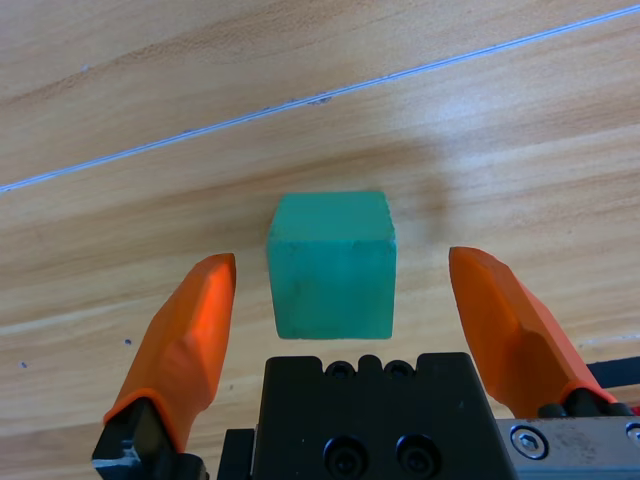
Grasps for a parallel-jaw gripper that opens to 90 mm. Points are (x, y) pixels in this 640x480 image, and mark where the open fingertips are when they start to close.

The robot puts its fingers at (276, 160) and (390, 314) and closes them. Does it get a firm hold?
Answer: Yes

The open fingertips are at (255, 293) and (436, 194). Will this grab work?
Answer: Yes

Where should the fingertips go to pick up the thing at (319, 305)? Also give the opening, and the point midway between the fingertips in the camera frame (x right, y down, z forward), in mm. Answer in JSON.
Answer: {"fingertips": [[254, 250], [417, 245]], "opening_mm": 64, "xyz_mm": [6, 2, 155]}

